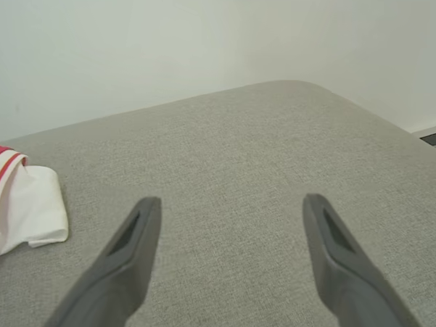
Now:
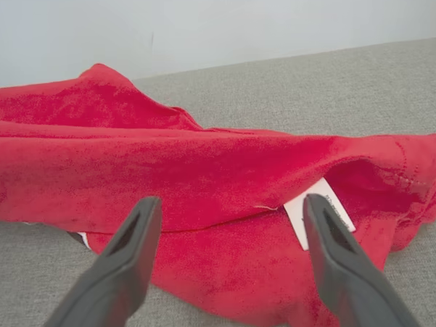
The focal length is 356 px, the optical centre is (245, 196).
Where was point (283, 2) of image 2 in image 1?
[130, 68]
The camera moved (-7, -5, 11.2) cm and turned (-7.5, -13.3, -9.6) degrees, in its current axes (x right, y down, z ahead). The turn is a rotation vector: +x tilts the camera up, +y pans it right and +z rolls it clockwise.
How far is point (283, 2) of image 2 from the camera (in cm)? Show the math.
Match in image 1: (130, 68)
Lens distortion: small
Without the rotation = (130, 68) rotated by (7.5, 13.3, 9.6) degrees = (239, 8)
Disparity in x = 239 - 283 = -44 px
Pixels from centre = 239 - 245 = -6 px
Depth = (focal length * move right - pixels from centre * move ahead) / disparity = (356 * (-7) - (-6) * 11.2) / (-44) = (-2492 - (-67.2)) / (-44) = -2424.8 / (-44) = 55.1 cm
